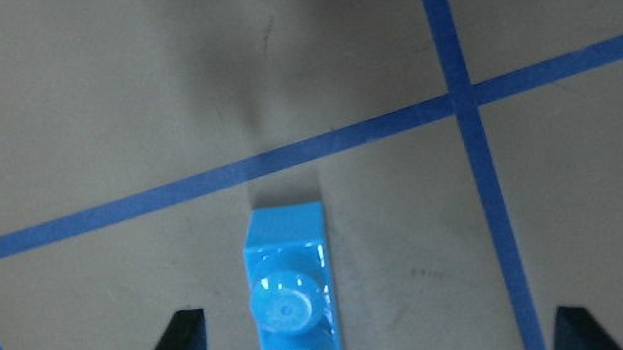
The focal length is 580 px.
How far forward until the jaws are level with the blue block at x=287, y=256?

2.1 inches

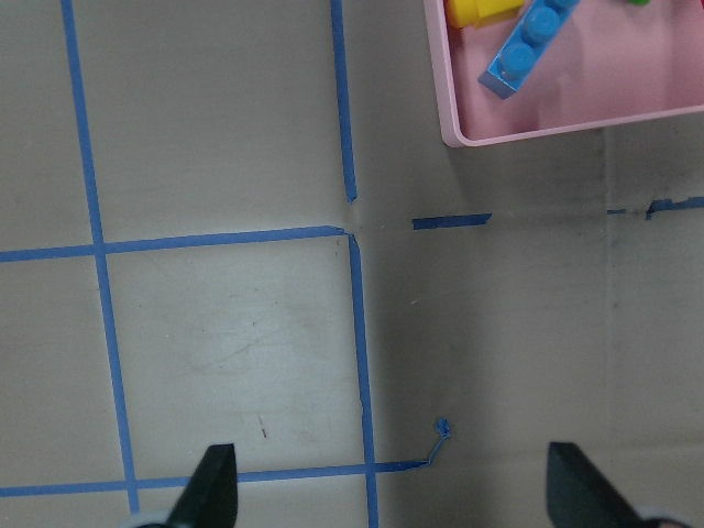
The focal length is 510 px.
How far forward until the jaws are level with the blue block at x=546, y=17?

10.3 inches

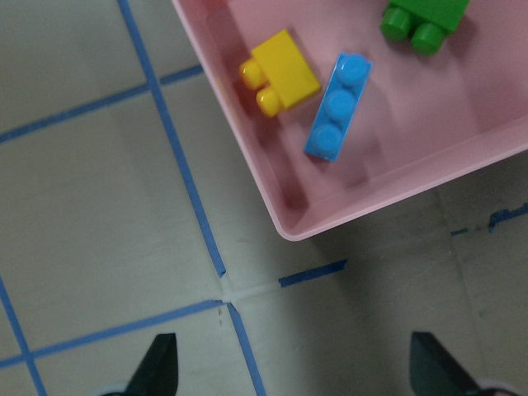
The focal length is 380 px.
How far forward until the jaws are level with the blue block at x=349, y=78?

7.0 inches

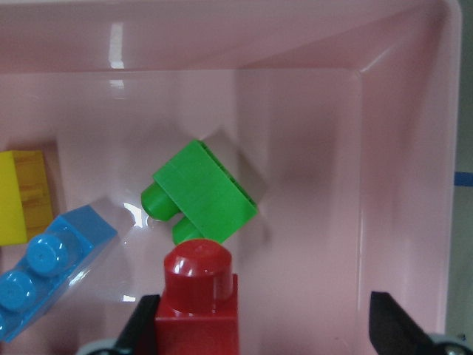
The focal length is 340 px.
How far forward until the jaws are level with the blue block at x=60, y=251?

1.8 inches

